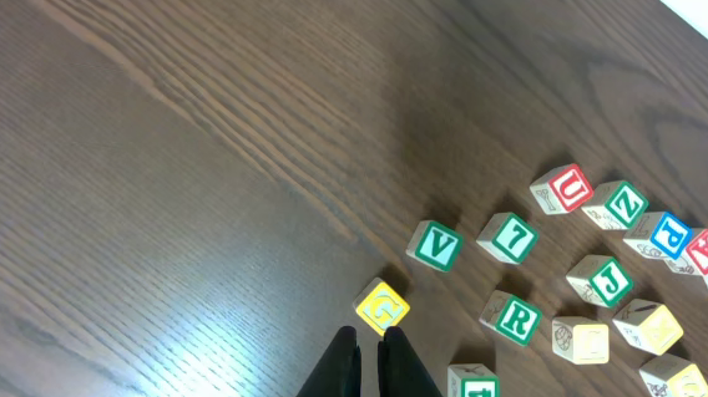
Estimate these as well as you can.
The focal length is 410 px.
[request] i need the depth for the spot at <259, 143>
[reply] Its depth is about 32.6 cm.
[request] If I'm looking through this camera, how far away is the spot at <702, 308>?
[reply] Roughly 34.7 cm from the viewpoint.
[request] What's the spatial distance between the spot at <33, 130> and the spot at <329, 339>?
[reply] I'd say 27.7 cm.
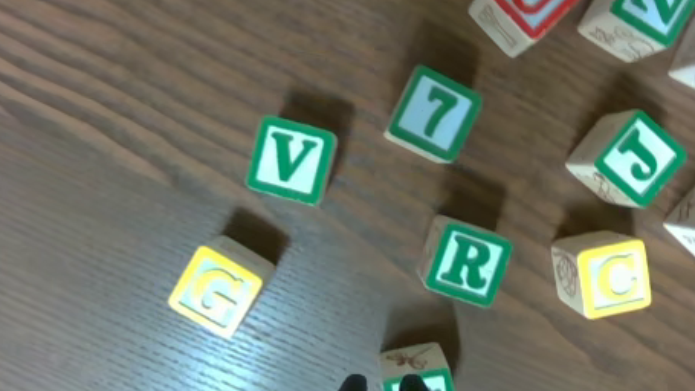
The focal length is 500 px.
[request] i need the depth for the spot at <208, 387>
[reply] Its depth is about 23.9 cm.
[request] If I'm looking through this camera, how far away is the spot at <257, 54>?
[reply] Roughly 22.9 cm from the viewpoint.
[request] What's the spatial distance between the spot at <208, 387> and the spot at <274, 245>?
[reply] I'd say 7.7 cm.
